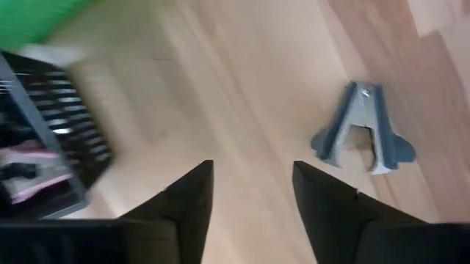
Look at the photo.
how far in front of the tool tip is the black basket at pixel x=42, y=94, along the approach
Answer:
~6.0 centimeters.
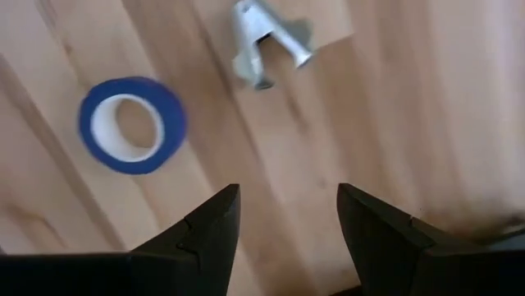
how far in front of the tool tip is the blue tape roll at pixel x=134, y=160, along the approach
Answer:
~6.6 centimeters.
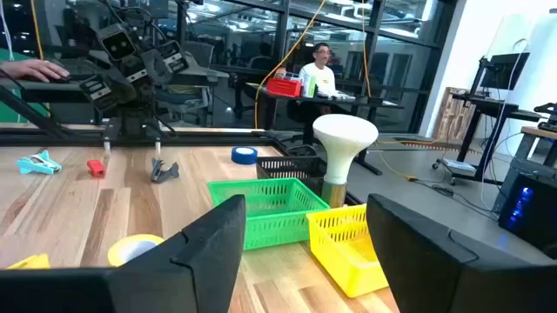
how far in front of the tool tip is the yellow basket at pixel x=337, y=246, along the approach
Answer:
~17.3 centimeters.
